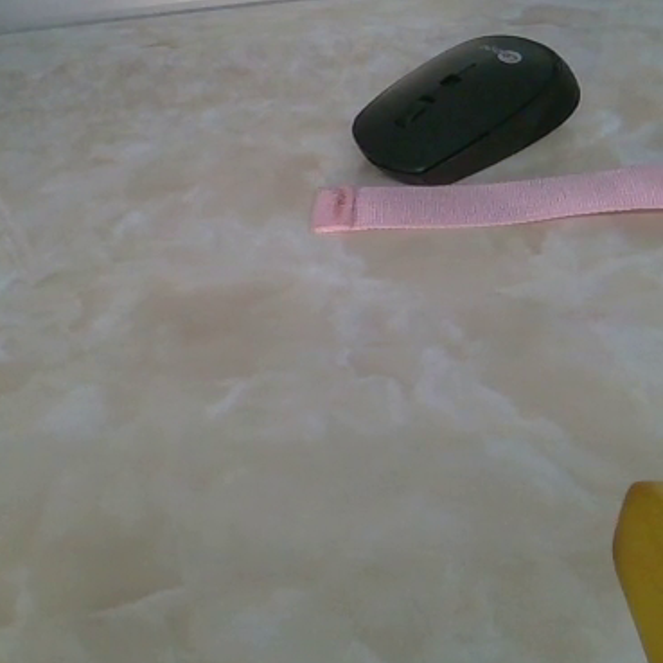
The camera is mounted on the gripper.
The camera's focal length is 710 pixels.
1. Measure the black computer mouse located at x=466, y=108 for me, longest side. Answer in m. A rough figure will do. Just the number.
0.09
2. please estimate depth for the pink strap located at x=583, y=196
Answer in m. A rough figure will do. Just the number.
0.26
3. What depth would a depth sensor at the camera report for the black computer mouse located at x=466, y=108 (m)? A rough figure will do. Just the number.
0.27
